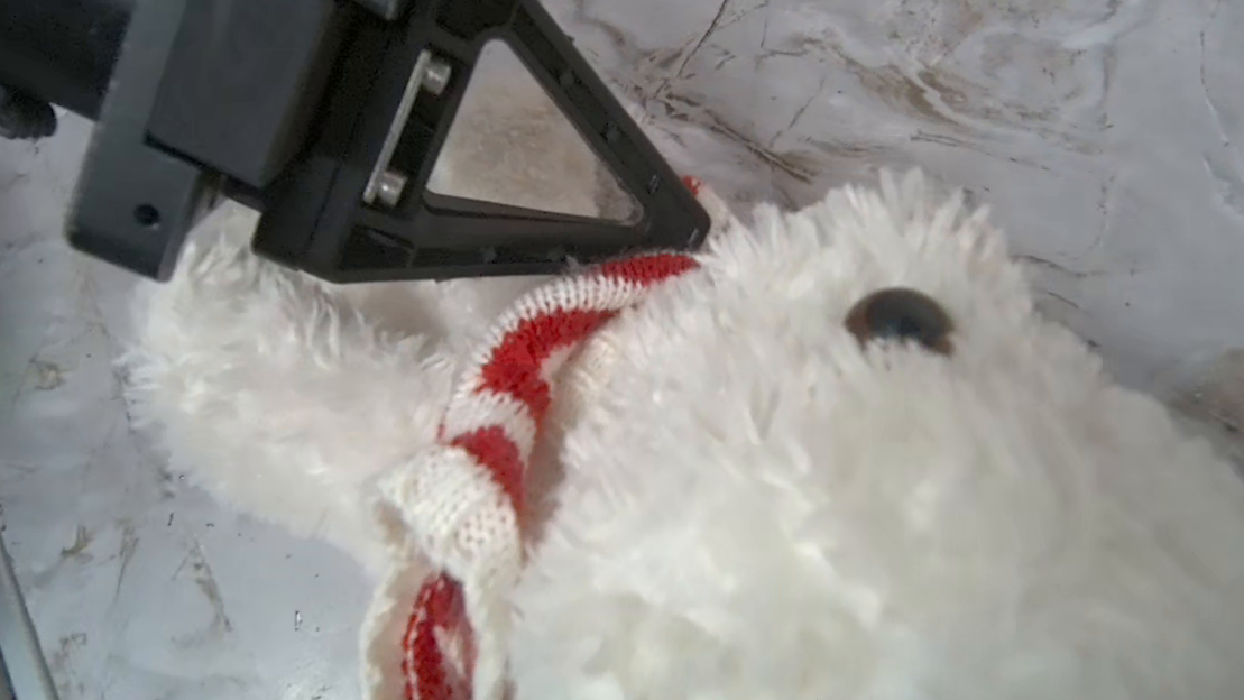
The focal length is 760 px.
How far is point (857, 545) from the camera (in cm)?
8.6
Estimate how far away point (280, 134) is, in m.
0.105
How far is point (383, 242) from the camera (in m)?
0.144
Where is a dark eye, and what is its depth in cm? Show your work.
Location: (895, 314)
Endpoints: (850, 311), (952, 325)
Apparent span = √((952 - 850)² + (325 - 311)²) = 103 px
Real span ≈ 1.4 cm
Distance = focal length · real span / apparent span = 760 · 1.4 / 103 = 10.3 cm
